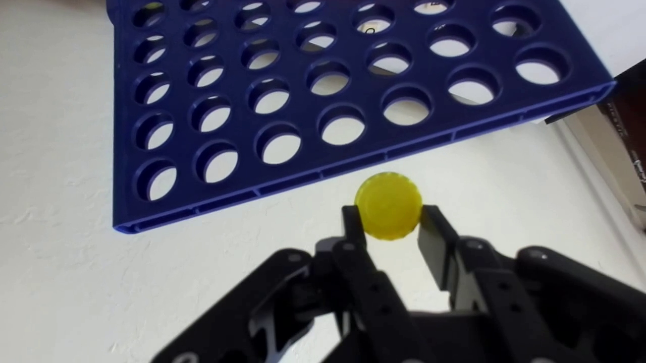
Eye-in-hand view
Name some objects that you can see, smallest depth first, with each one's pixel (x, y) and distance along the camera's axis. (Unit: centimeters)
blue connect four grid: [219, 104]; 21.7 cm
cardboard box: [601, 130]; 137.8 cm

